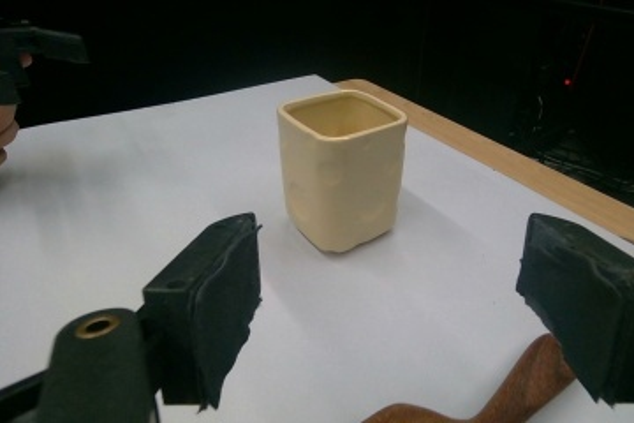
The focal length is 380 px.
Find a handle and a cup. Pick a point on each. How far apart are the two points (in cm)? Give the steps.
Handle: pixel (515, 388), depth ≈ 20.8 cm
Cup: pixel (342, 173), depth ≈ 27.3 cm
Difference in the image plane ≈ 15.7 cm
Depth difference = 27.3 - 20.8 = 6.5 cm
Straight-line distance = √(difference in the image plane² + depth difference²) = √(15.7² + 6.5²) = 17.0 cm
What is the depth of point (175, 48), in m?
0.644
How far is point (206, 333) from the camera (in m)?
0.067
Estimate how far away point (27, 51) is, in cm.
34.2
